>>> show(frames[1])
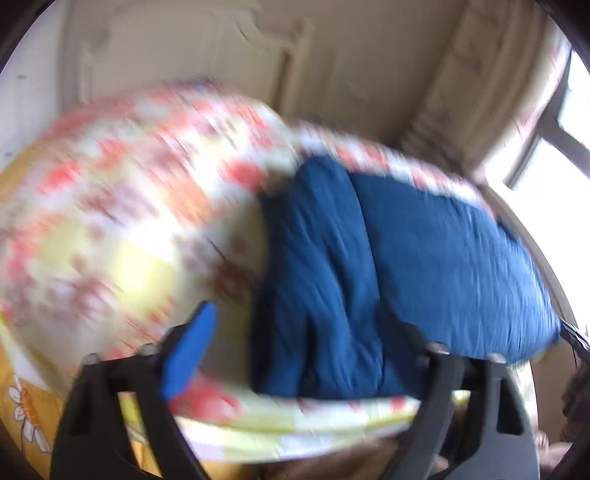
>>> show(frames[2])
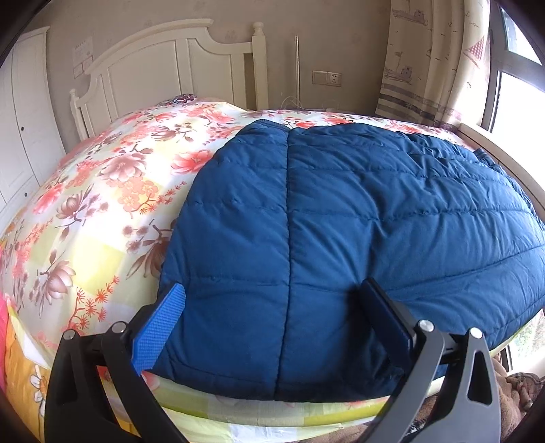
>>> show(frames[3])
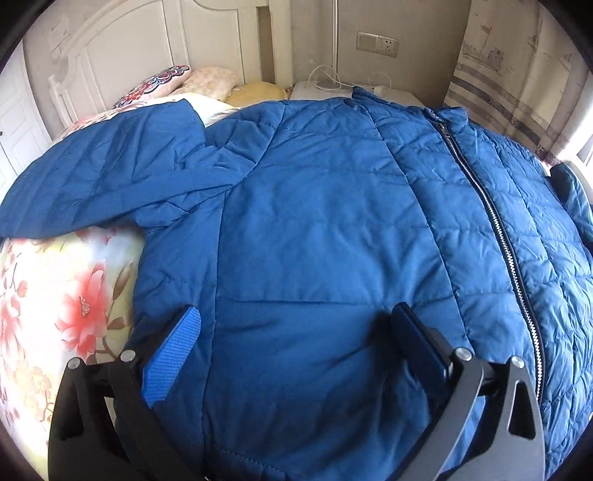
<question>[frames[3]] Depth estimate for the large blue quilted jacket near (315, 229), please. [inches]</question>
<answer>About 5.2 inches.</answer>
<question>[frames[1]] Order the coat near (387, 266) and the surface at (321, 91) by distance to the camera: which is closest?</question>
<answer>The coat near (387, 266).</answer>
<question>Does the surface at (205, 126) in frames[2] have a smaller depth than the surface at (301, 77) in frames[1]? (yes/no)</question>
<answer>Yes.</answer>
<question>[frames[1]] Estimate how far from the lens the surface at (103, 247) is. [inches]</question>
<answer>About 5.7 inches.</answer>
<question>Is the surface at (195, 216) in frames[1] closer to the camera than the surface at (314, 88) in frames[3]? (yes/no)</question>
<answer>Yes.</answer>
